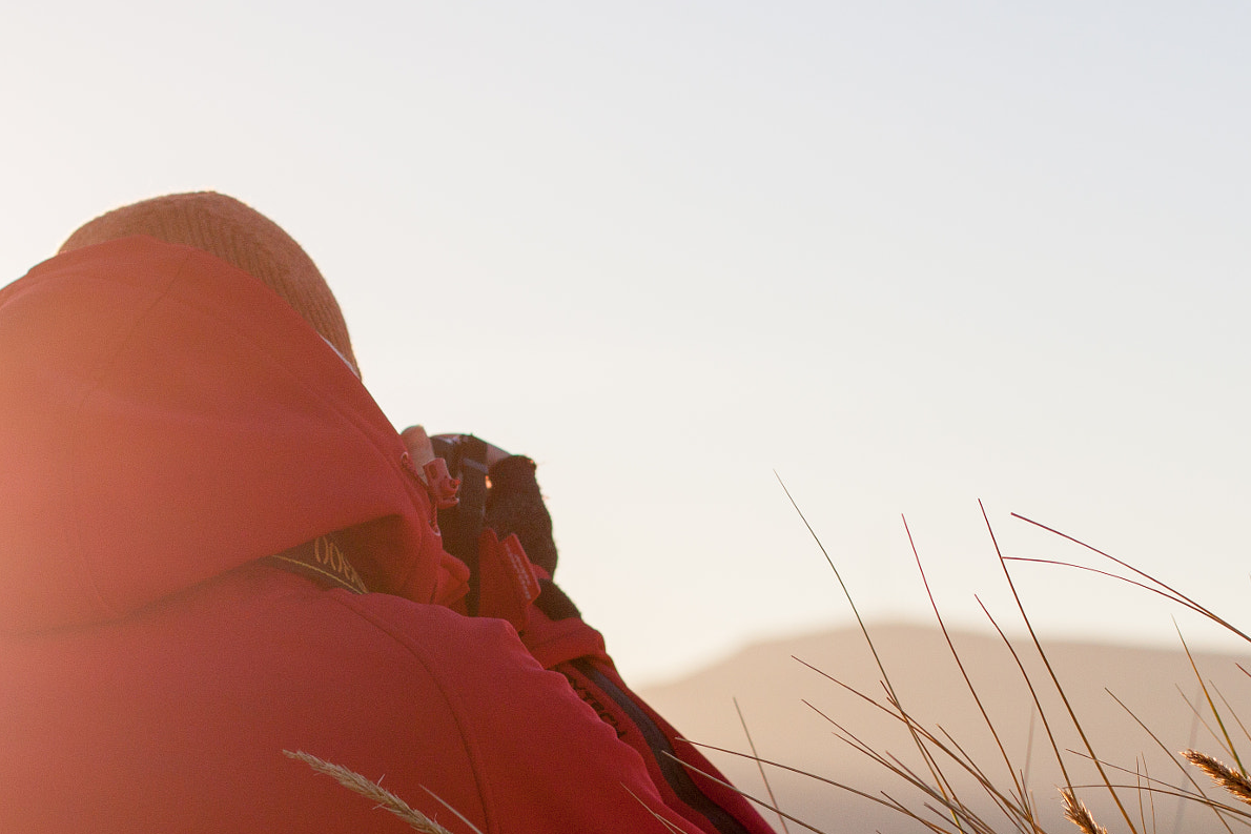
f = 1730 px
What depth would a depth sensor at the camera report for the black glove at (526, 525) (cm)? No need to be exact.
127 cm
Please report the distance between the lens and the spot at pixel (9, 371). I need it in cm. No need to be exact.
90 cm
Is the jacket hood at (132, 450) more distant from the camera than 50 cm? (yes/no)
Yes
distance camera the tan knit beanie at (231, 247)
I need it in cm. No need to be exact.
113 cm
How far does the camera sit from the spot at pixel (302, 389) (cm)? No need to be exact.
94 cm
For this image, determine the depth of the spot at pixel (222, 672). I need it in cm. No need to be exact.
86 cm
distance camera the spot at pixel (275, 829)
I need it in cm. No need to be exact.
85 cm
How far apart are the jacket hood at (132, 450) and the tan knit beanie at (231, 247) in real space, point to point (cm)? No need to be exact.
29 cm
